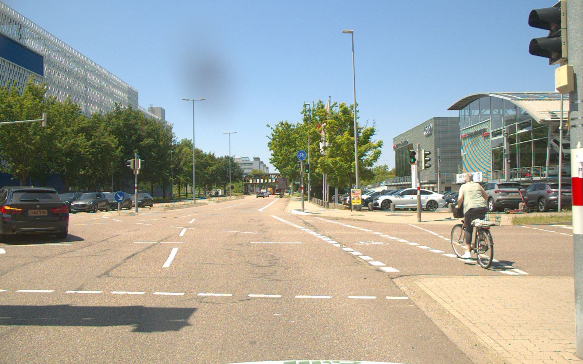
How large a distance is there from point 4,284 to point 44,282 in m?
0.54

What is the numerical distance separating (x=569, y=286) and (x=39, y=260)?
386 inches

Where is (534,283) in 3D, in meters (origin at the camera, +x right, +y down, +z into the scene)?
(3.72, 1.56, 7.65)

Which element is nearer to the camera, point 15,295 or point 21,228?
point 15,295

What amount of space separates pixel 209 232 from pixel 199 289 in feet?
28.9

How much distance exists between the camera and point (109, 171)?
7085 centimetres

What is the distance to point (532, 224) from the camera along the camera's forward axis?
1840 centimetres

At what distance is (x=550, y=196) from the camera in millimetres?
25503

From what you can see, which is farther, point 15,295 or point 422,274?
point 422,274

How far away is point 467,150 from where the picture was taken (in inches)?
2364

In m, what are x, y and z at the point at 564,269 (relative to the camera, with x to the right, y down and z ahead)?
(4.85, 1.56, 8.86)

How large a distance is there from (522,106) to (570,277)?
39.6 meters

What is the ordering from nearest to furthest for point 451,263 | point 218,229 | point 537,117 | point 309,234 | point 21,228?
1. point 451,263
2. point 21,228
3. point 309,234
4. point 218,229
5. point 537,117

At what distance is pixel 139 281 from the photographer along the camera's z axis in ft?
25.3

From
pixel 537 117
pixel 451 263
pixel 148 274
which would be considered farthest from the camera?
pixel 537 117

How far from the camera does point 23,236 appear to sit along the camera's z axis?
1340 cm

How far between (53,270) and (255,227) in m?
9.70

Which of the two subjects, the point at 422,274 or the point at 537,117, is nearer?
the point at 422,274

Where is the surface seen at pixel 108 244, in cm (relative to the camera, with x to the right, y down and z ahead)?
(-489, 162, 1279)

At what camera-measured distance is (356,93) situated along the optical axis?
2893 cm

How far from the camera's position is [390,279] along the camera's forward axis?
26.3 ft

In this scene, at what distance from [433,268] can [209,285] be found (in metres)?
4.16

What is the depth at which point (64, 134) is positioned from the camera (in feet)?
182
